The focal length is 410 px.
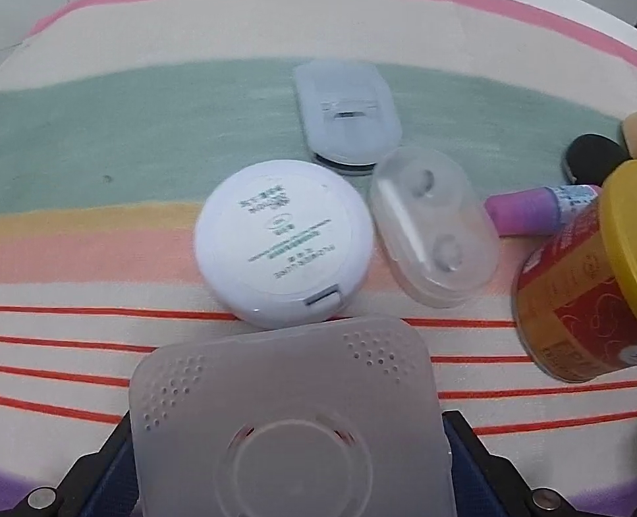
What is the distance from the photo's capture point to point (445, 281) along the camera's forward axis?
152 millimetres

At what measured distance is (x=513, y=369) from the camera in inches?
5.95

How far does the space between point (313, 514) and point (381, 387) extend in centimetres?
3.6

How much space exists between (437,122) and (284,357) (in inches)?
6.32

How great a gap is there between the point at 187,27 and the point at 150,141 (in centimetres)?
10.4

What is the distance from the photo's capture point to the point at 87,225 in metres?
0.17

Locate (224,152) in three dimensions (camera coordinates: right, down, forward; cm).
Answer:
(-4.4, -5.1, 18.5)

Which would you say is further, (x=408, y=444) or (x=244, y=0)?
(x=244, y=0)

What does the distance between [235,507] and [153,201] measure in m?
0.14

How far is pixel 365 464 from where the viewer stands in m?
0.09

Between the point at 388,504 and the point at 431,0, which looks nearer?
the point at 388,504

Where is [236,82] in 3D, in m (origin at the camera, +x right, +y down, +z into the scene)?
(-0.043, -0.098, 0.206)

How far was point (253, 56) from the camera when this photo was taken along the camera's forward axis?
8.50 inches

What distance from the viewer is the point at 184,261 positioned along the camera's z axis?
0.527 ft

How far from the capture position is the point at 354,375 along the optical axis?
0.10m

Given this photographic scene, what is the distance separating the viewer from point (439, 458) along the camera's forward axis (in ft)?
0.30

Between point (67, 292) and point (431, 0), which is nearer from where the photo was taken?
point (67, 292)

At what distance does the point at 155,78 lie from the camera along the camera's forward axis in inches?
8.15

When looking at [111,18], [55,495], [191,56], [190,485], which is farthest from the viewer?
[111,18]

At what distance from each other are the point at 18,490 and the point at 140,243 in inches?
4.87

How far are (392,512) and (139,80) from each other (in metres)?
0.24

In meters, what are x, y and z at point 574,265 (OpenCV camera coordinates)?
(0.088, 0.000, 0.119)

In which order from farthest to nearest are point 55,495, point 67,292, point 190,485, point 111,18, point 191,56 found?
point 111,18
point 191,56
point 67,292
point 190,485
point 55,495
